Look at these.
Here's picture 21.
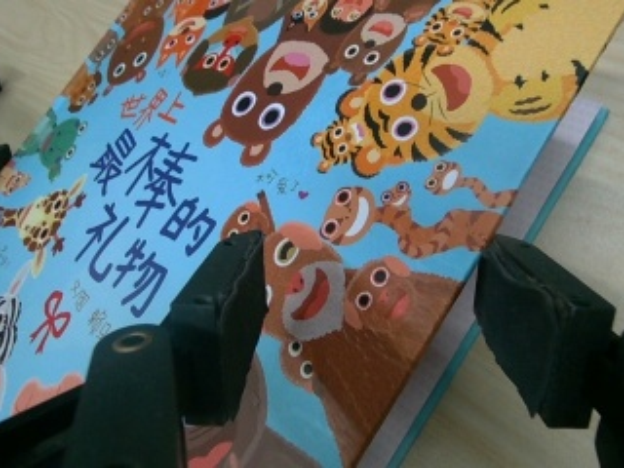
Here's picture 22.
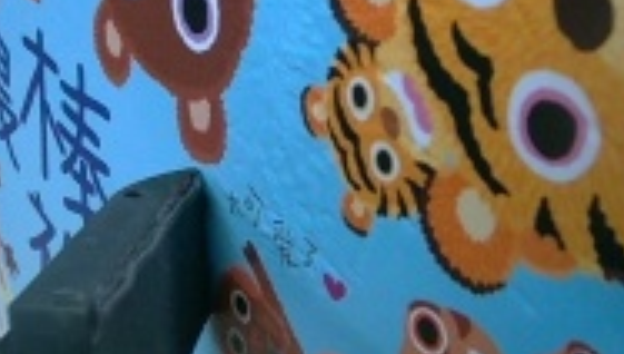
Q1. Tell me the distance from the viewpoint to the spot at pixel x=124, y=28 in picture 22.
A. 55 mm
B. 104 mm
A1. B.

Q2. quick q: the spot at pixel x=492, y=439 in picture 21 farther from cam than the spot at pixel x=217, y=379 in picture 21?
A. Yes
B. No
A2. A.

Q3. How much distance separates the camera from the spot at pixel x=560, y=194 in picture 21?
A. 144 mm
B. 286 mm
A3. A.

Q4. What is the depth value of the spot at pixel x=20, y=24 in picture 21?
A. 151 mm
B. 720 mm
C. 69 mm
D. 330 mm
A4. D.

